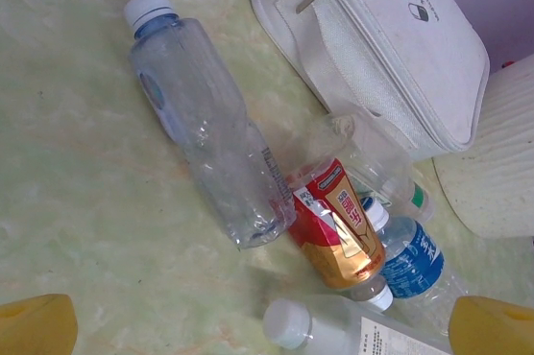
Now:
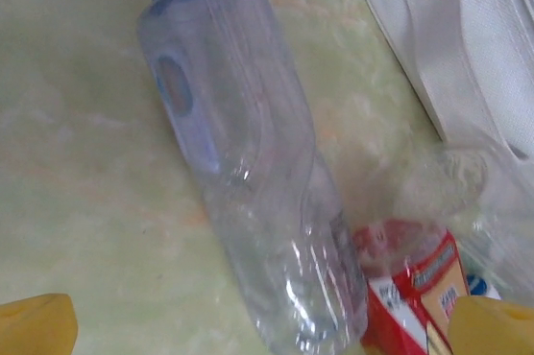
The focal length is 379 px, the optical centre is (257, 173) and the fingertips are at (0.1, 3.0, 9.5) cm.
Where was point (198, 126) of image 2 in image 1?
[170, 115]
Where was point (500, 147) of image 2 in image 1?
[362, 110]
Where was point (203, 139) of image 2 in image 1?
[174, 123]
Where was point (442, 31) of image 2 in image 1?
[313, 43]
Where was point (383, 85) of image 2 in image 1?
[286, 84]
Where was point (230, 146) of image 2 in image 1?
[192, 125]
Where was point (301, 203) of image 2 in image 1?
[244, 152]
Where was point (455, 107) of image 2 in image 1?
[332, 90]
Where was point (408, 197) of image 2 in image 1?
[313, 152]
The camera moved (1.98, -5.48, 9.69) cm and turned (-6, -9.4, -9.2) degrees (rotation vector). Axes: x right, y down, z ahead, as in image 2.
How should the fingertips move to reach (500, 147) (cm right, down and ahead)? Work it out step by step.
In image 1: (362, 110)
Lens distortion: small
With the camera's turn undone = (362, 110) rotated by (6, 9.4, 9.2) degrees = (449, 88)
Disparity in y = 88 - 147 = -59 px
Pixels from centre = 88 - 173 = -85 px
Depth = (focal length × move down - pixels from centre × move ahead) / disparity = (379 × (-5.48) - (-85) × 9.69) / (-59) = (-2076.92 - (-823.65)) / (-59) = -1253.27 / (-59) = 21.2 cm
Right of the camera ≈ 13.8 cm
Down from the camera ≈ -1.5 cm
From the fingertips = (right, down, depth) - fingertips = (13.8, -1.5, 21.2) - (0.1, 3.0, 9.5) = (13.7, -4.5, 11.7) cm
Would closing now pinch that exact spot? no
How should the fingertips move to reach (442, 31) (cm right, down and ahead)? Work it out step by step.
In image 1: (313, 43)
Lens distortion: small
With the camera's turn undone = (313, 43) rotated by (6, 9.4, 9.2) degrees = (408, 7)
Disparity in x = 408 - 442 = -34 px
Pixels from centre = 408 - 257 = 151 px
Depth = (focal length × move right - pixels from centre × move ahead) / disparity = (379 × 1.98 - 151 × 9.69) / (-34) = (750.42 - 1463.19) / (-34) = -712.77 / (-34) = 21.0 cm
Right of the camera = (x - centre x) × depth / focal length = (442 - 257) × 21.0 / 379 = 10.3 cm
Down from the camera = (y - centre y) × depth / focal length = (31 - 173) × 21.0 / 379 = -7.9 cm
From the fingertips = (right, down, depth) - fingertips = (10.3, -7.9, 21.0) - (0.1, 3.0, 9.5) = (10.2, -10.9, 11.5) cm
Would closing now pinch that exact spot? no
